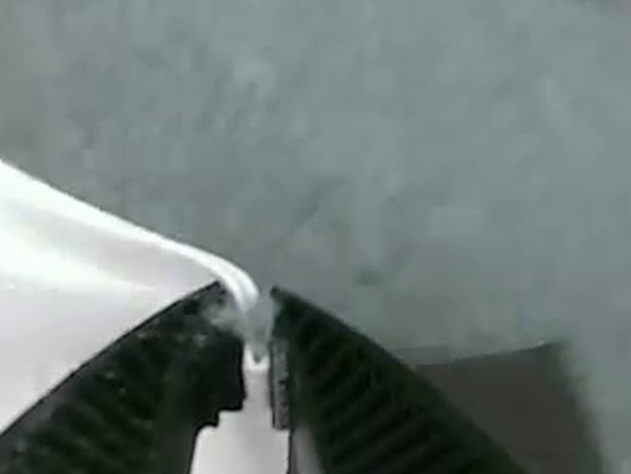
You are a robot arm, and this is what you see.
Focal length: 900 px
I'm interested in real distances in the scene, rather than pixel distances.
The point at (446, 311) lies at a distance from the point at (586, 299) of about 6.0 centimeters.
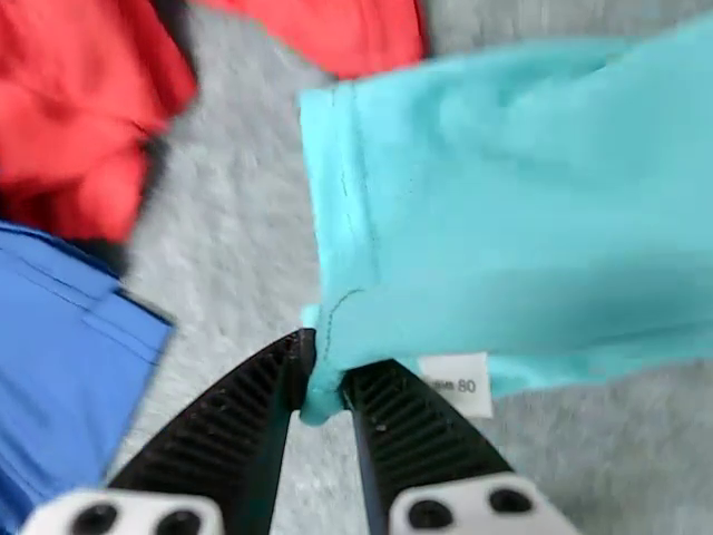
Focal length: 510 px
The point at (145, 110) lies at a distance from the point at (93, 343) of about 9.7 centimeters.
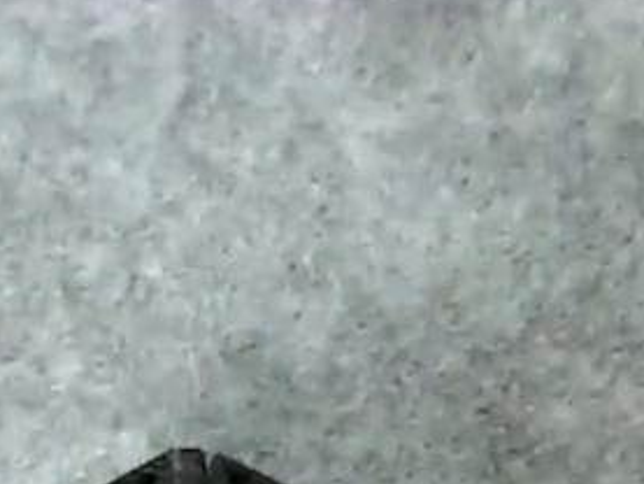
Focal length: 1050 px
The point at (491, 385) lies at a distance from the point at (117, 436) of about 4.4 centimeters.
